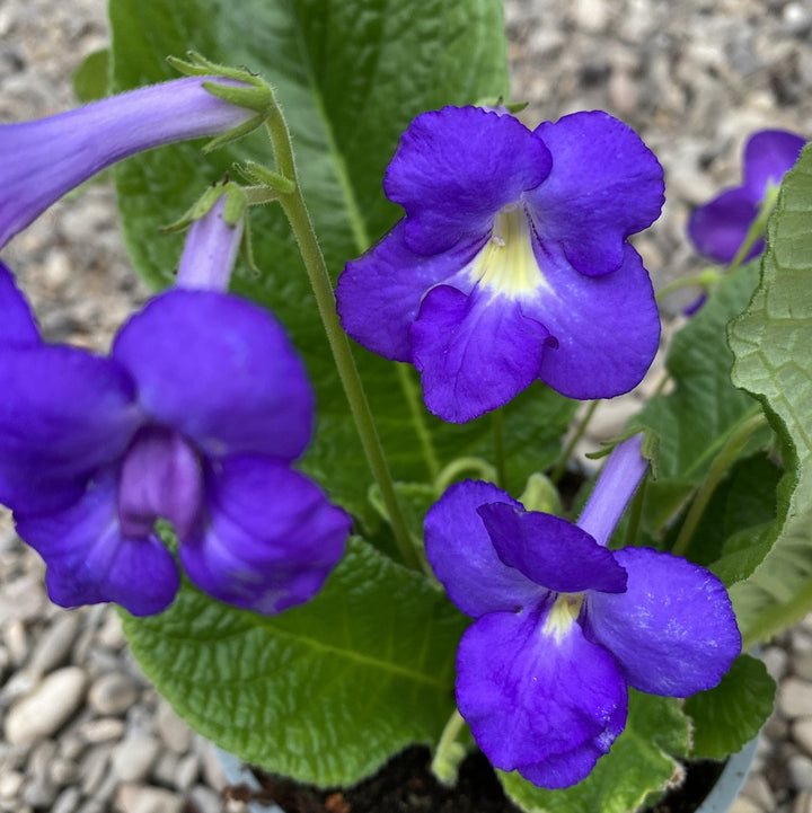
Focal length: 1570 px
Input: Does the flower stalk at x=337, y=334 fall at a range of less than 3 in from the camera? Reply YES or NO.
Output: NO
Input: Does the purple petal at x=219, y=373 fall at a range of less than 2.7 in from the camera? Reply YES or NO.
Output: NO
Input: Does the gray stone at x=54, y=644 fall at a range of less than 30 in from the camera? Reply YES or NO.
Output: YES
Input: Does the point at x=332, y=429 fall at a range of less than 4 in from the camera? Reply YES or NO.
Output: NO
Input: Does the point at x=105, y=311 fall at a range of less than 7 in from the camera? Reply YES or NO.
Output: NO
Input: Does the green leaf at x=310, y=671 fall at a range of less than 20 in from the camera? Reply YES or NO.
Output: YES
